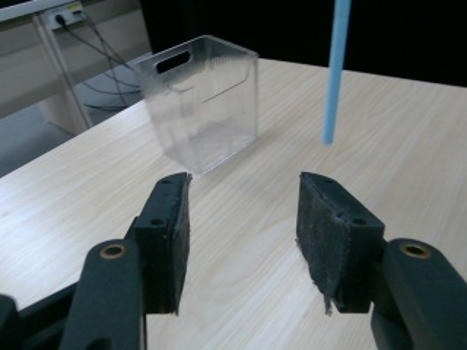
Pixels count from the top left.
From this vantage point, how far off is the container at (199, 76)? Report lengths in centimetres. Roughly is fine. I'd estimate 40 centimetres.
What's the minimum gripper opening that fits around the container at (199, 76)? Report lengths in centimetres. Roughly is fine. Probably around 12 centimetres.
